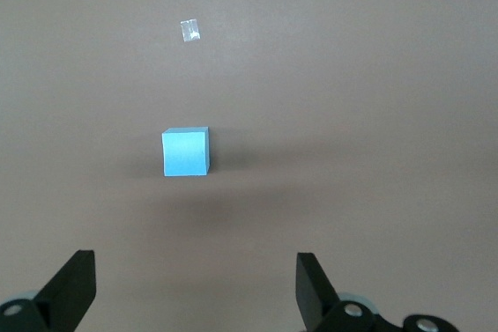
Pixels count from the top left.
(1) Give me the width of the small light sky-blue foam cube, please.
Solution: I'd put it at 6.1 cm.
